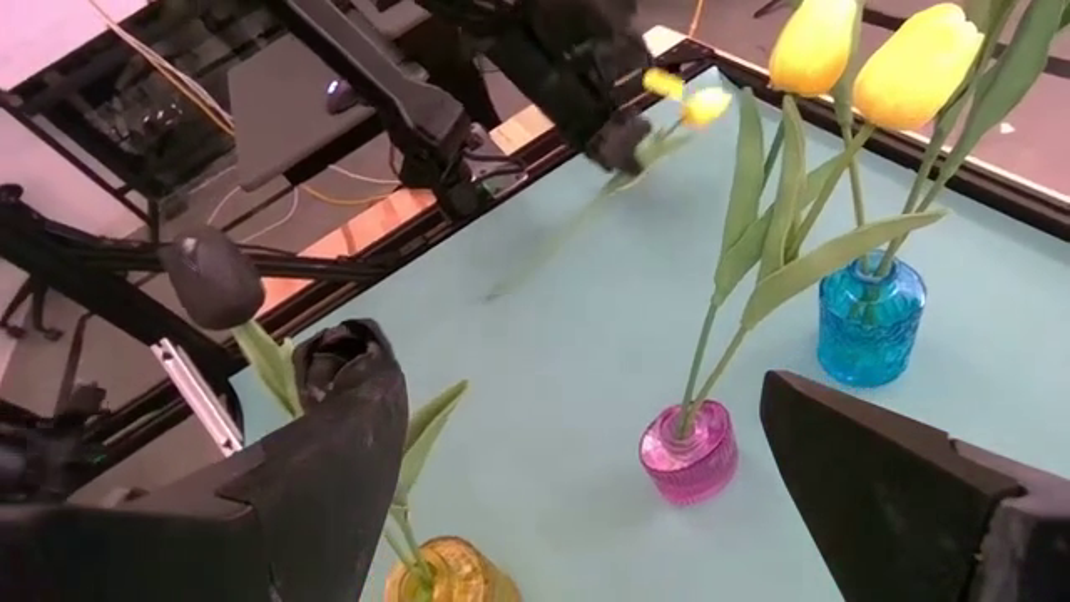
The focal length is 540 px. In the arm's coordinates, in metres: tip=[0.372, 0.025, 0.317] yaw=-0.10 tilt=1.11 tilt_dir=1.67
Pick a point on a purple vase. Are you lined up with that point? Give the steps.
Purple vase: at (689, 462)
Where the gripper would land, going straight down: below the picture
Offset right in the picture ≈ -0.012 m
Offset up in the picture ≈ 0.095 m
Picture right, in the arm's axes = (cos(yaw), sin(yaw)) = (cos(-0.10), sin(-0.10)) = (0.995, -0.100)
Picture up, in the arm's axes = (-sin(yaw), cos(yaw)) = (0.100, 0.995)
Move = offset right · picture right + offset up · picture up = -0.012 · (0.995, -0.100) + 0.095 · (0.100, 0.995) = (-0.002, 0.096) m
Target = tip + move = (0.372, 0.025) + (-0.002, 0.096) = (0.370, 0.121) m
Length of the move = √((-0.002)² + 0.096²) = 0.096 m
Lined up (within 0.02 m)? 0.096 ≥ 0.02, so no
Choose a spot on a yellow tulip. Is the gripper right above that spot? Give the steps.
Yellow tulip: at (915, 69)
Where the gripper would land, going straight down: below the picture
Offset right in the picture ≈ 0.123 m
Offset up in the picture ≈ 0.148 m
Picture right, in the arm's axes = (cos(yaw), sin(yaw)) = (cos(-0.10), sin(-0.10)) = (0.995, -0.100)
Picture up, in the arm's axes = (-sin(yaw), cos(yaw)) = (0.100, 0.995)
Move = offset right · picture right + offset up · picture up = 0.123 · (0.995, -0.100) + 0.148 · (0.100, 0.995) = (0.137, 0.135) m
Target = tip + move = (0.372, 0.025) + (0.137, 0.135) = (0.509, 0.160) m
Length of the move = √(0.137² + 0.135²) = 0.192 m
Lined up (within 0.02 m)? 0.192 ≥ 0.02, so no
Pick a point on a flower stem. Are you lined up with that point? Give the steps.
Flower stem: at (692, 403)
Where the gripper would land, going straight down: below the picture
Offset right in the picture ≈ 0.000 m
Offset up in the picture ≈ 0.124 m
Picture right, in the arm's axes = (cos(yaw), sin(yaw)) = (cos(-0.10), sin(-0.10)) = (0.995, -0.100)
Picture up, in the arm's axes = (-sin(yaw), cos(yaw)) = (0.100, 0.995)
Move = offset right · picture right + offset up · picture up = 0.000 · (0.995, -0.100) + 0.124 · (0.100, 0.995) = (0.012, 0.123) m
Target = tip + move = (0.372, 0.025) + (0.012, 0.123) = (0.384, 0.148) m
Length of the move = √(0.012² + 0.123²) = 0.124 m
Lined up (within 0.02 m)? 0.124 ≥ 0.02, so no
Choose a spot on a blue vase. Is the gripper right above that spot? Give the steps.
Blue vase: at (871, 306)
Where the gripper would land, going straight down: below the picture
Offset right in the picture ≈ 0.125 m
Offset up in the picture ≈ 0.173 m
Picture right, in the arm's axes = (cos(yaw), sin(yaw)) = (cos(-0.10), sin(-0.10)) = (0.995, -0.100)
Picture up, in the arm's axes = (-sin(yaw), cos(yaw)) = (0.100, 0.995)
Move = offset right · picture right + offset up · picture up = 0.125 · (0.995, -0.100) + 0.173 · (0.100, 0.995) = (0.142, 0.160) m
Target = tip + move = (0.372, 0.025) + (0.142, 0.160) = (0.514, 0.185) m
Length of the move = √(0.142² + 0.160²) = 0.214 m
Lined up (within 0.02 m)? 0.214 ≥ 0.02, so no
